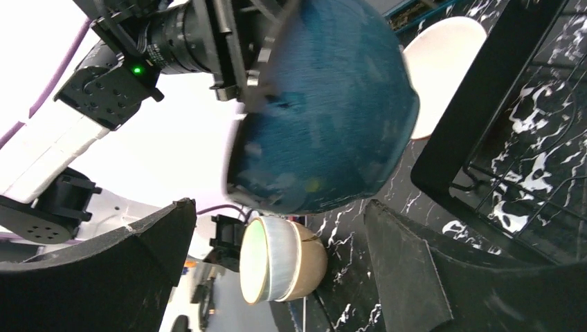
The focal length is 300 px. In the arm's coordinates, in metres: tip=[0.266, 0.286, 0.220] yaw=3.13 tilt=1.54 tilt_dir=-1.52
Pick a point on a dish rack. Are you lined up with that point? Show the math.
Dish rack: at (500, 169)
Going straight down, the gripper lands at: (518, 263)
Gap right in the image: about 0.020 m, ignoring height (the point only appears left of the landing spot because of the viewpoint)
Gap up in the image: about 0.075 m
Image right, in the arm's axes = (cos(yaw), sin(yaw)) = (cos(3.13), sin(3.13)) = (-1.000, 0.012)
Image up, in the arm's axes = (-sin(yaw), cos(yaw)) = (-0.012, -1.000)
Move = gap right * image right + gap up * image up = 0.020 * (-1.000, 0.012) + 0.075 * (-0.012, -1.000) = (-0.021, -0.075) m
Target = tip + move = (0.266, 0.286) + (-0.021, -0.075) = (0.245, 0.211) m
Length of the move = sqrt((-0.021)^2 + (-0.075)^2) = 0.078 m
Lined up (within 0.02 m)? 0.078 >= 0.02, so no
